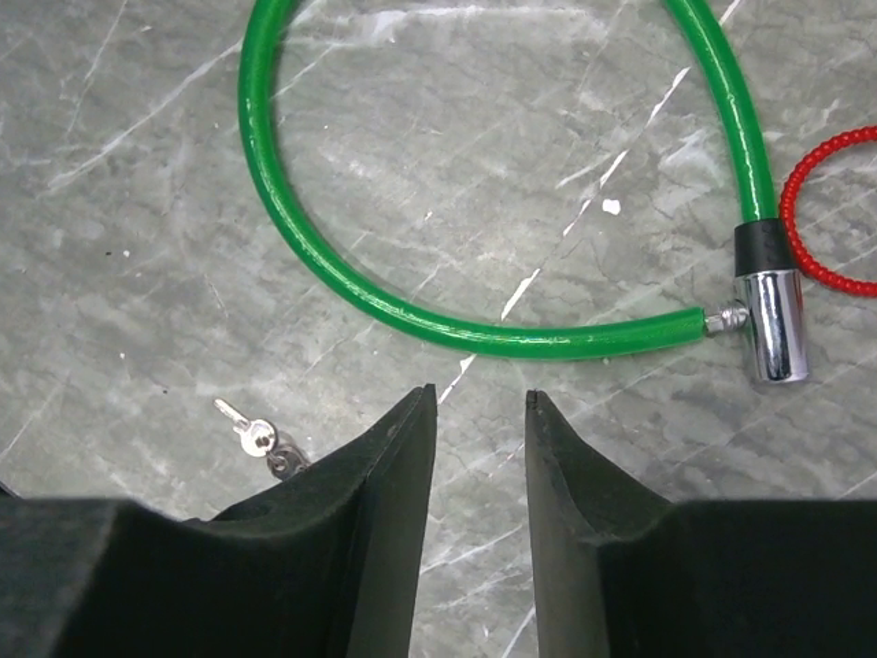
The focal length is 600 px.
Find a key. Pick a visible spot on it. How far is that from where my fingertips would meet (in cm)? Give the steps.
Where the fingertips would meet: at (476, 401), depth ≈ 14.9 cm
Key: at (256, 432), depth ≈ 25.0 cm
Forward = object depth − fingertip depth = 25.0 − 14.9 = 10.1 cm
Right of the fingertips ≈ -9.7 cm
Down from the fingertips ≈ 2.6 cm
Straight-line distance = √(forward² + right² + down²) = √(10.1² + (-9.7)² + 2.6²) = 14.2 cm
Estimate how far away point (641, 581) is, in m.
0.039
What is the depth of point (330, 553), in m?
0.060
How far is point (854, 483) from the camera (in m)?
0.222
